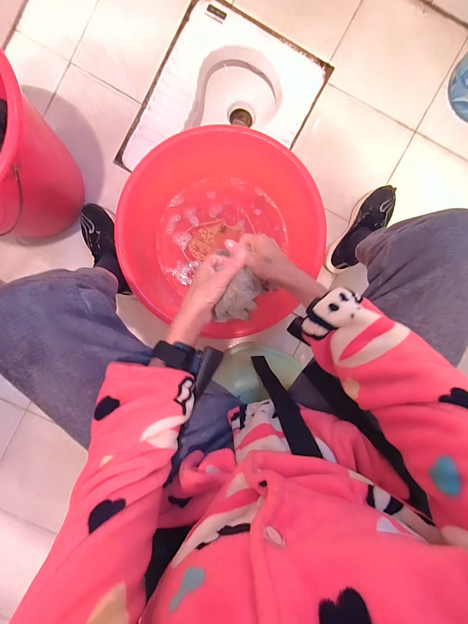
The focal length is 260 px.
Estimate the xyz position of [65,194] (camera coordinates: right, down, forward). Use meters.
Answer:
(-0.408, -0.283, 0.640)

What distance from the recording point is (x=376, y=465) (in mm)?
316

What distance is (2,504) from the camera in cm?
81.3

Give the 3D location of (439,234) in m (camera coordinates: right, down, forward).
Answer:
(0.239, -0.090, 0.306)

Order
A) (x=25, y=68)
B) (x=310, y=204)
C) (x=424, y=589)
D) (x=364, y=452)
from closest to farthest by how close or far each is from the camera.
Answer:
(x=424, y=589) < (x=364, y=452) < (x=310, y=204) < (x=25, y=68)

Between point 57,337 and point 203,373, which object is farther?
point 203,373

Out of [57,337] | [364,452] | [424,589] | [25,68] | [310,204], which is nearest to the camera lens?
[424,589]

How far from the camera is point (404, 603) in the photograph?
0.139 meters

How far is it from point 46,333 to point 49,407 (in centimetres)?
8.8

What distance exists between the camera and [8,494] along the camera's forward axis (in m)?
0.809

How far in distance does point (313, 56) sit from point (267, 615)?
1086mm

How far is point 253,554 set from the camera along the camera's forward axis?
0.178m

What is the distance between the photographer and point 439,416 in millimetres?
243

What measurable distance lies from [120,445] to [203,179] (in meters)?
0.666

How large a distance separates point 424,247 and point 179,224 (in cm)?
58.9

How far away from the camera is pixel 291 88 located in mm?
755

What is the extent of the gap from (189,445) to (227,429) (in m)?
0.062

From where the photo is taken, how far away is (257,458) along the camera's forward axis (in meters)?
0.284

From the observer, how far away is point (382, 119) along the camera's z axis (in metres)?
0.768

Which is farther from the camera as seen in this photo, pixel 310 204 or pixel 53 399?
pixel 310 204

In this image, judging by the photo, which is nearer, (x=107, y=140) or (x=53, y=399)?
(x=53, y=399)

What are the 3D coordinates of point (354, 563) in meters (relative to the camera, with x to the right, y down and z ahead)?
(0.074, 0.154, 0.162)

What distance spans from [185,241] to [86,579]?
679 millimetres
